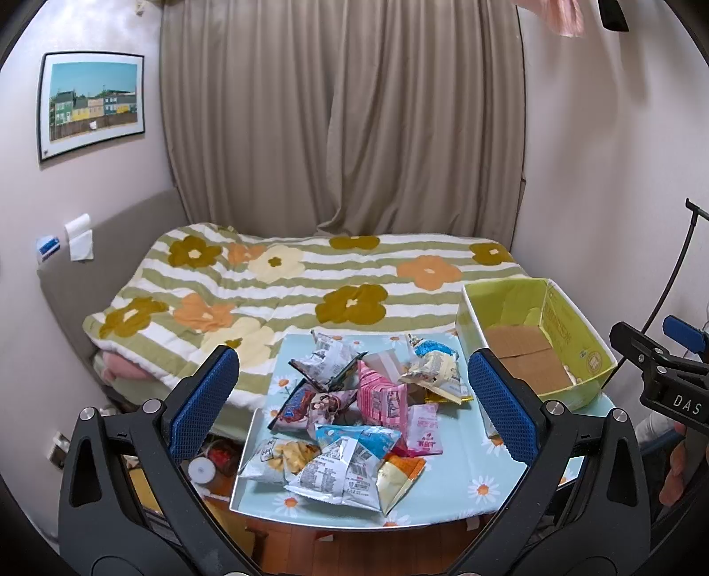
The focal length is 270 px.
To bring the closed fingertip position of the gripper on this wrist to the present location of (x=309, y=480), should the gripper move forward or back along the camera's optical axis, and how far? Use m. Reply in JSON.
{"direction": "forward", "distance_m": 0.115}

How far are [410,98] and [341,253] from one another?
98.0 centimetres

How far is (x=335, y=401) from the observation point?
38.7 cm

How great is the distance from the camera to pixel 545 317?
21.29 inches

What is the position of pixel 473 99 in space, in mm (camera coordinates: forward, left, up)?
(1211, -678, 980)

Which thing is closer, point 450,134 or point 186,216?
point 450,134

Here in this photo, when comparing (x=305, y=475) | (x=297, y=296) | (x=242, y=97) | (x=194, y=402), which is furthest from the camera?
(x=242, y=97)

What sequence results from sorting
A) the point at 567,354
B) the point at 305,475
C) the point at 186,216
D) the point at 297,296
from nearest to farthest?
the point at 305,475
the point at 567,354
the point at 297,296
the point at 186,216

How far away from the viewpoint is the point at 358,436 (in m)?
0.29

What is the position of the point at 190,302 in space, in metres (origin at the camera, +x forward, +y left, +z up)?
(0.925, 0.638, -0.118)

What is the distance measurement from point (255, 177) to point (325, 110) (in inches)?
23.35

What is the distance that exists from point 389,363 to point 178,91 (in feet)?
6.60

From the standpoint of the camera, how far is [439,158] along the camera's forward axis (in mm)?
1407

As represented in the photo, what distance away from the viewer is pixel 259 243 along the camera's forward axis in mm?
1501

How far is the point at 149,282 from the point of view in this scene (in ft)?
3.13

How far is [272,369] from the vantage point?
28.62 inches

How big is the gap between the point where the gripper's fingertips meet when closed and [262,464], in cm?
29.5

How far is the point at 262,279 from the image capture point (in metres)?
1.19

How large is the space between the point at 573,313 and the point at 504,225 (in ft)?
3.92

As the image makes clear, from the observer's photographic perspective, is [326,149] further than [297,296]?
Yes

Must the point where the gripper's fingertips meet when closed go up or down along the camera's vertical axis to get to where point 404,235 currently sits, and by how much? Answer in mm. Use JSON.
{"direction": "up", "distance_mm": 242}

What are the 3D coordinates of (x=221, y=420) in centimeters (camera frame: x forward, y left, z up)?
(70.7, 42.5, -47.6)

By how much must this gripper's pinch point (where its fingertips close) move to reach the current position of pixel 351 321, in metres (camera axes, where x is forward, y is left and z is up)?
(0.807, 0.009, -0.135)

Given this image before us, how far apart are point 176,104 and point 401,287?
6.000 ft

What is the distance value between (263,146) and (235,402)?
1.39 meters

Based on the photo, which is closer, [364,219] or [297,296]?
[297,296]

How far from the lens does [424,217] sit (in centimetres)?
159.0
